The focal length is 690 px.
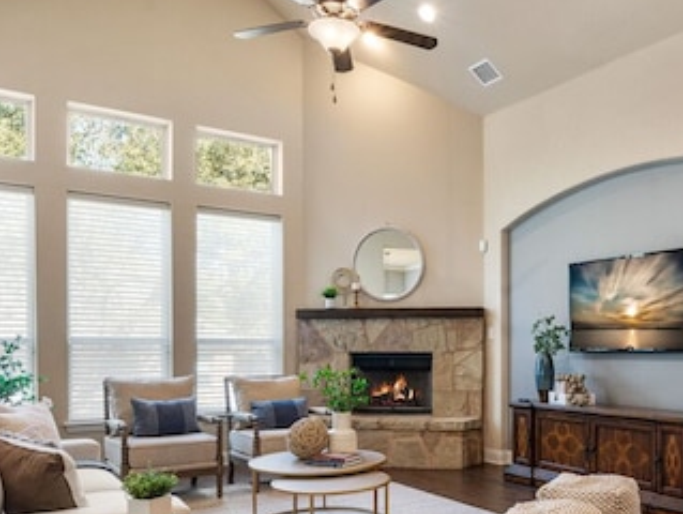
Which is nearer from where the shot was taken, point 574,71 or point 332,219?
point 574,71

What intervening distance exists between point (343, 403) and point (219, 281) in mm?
3084

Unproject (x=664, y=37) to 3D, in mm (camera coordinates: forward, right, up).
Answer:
(5328, 2553, 1729)

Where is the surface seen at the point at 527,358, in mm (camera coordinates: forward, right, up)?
(6605, 1850, -1004)

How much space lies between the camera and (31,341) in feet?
21.3

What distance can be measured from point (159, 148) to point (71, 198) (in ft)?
3.13

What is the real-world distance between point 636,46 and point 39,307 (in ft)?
18.1

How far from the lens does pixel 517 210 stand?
672cm

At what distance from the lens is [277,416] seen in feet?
20.3

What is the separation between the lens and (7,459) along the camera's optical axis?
2.84m

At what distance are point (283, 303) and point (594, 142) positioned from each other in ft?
11.7

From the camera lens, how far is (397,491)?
555cm

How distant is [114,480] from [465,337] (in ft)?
12.6

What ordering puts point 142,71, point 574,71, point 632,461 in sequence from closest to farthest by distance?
point 632,461 → point 574,71 → point 142,71

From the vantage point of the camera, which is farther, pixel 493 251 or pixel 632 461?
pixel 493 251

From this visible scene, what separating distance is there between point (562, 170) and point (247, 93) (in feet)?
11.0

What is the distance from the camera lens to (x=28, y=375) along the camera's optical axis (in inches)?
248

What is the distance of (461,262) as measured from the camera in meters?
7.26

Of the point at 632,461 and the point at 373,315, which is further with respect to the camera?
the point at 373,315

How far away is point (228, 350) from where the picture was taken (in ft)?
23.8

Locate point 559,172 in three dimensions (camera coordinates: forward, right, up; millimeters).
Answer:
(6240, 2015, 775)

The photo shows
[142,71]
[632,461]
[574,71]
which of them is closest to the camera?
[632,461]

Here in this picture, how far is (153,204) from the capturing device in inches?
279
